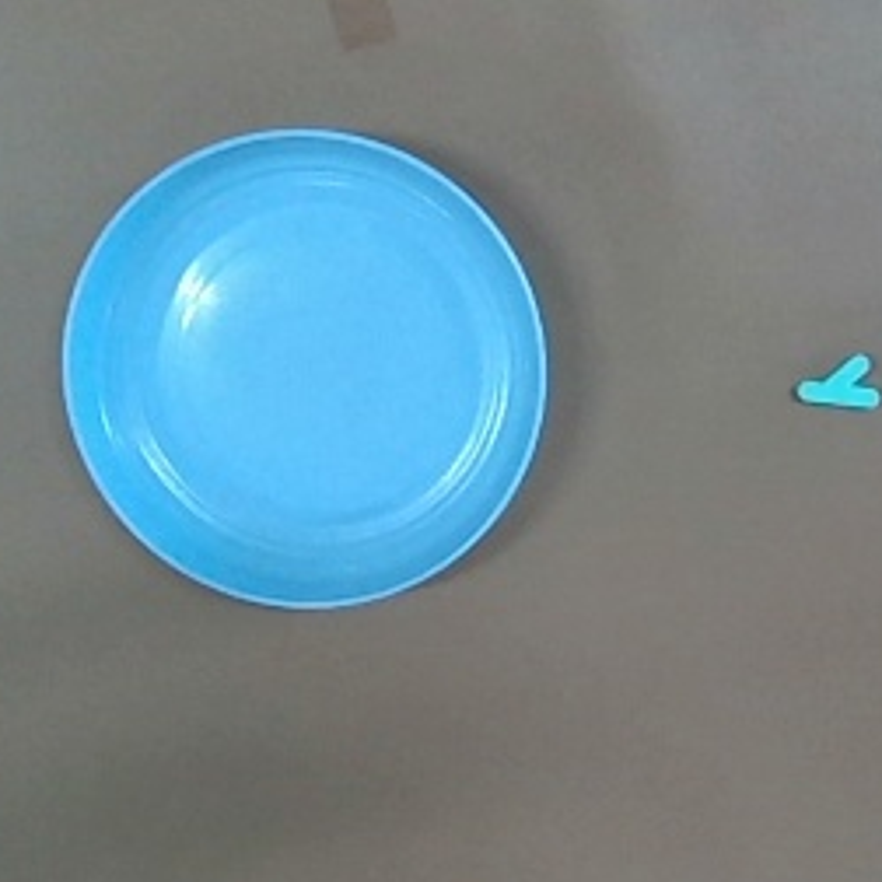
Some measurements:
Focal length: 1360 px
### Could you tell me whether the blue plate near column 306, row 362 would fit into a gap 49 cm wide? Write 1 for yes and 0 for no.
1

